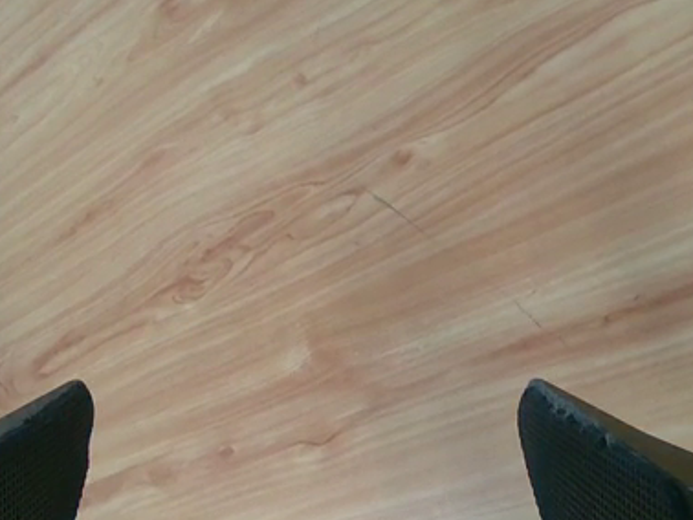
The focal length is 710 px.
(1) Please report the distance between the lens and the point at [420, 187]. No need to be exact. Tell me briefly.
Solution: Roughly 0.36 metres from the viewpoint.
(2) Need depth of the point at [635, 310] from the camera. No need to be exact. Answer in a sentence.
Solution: The depth is 0.30 metres.
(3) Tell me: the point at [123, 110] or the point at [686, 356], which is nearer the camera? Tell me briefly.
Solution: The point at [686, 356], it seems.
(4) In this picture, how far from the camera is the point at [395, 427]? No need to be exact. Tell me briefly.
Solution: About 0.34 metres from the camera.
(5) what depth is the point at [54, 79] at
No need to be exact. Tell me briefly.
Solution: About 0.51 metres.
